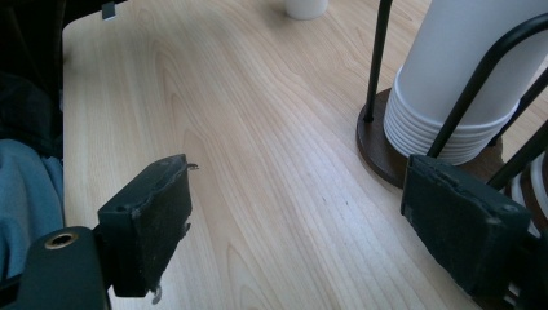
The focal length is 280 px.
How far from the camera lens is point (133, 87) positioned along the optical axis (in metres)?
0.332

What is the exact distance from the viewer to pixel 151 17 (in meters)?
0.413

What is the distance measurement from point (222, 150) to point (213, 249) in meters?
0.091

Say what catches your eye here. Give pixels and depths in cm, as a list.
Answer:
- white cups [454, 78]: 15.2 cm

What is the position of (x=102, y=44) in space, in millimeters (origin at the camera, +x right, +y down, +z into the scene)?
(-240, -156, 393)

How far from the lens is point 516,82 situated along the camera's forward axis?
0.483 ft

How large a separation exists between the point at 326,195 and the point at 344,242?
0.125 ft

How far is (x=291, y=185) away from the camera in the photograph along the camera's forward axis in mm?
232

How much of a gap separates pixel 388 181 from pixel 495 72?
10.2cm

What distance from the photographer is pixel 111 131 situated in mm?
297

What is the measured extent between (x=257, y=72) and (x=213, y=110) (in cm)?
6.7

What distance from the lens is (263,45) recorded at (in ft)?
1.110

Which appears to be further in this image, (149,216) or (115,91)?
(115,91)

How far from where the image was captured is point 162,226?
74mm

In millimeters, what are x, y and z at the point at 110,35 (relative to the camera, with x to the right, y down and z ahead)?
(-235, -172, 403)

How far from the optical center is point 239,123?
0.906 ft

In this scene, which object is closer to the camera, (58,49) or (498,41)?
(498,41)

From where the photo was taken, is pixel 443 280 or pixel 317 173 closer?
pixel 443 280
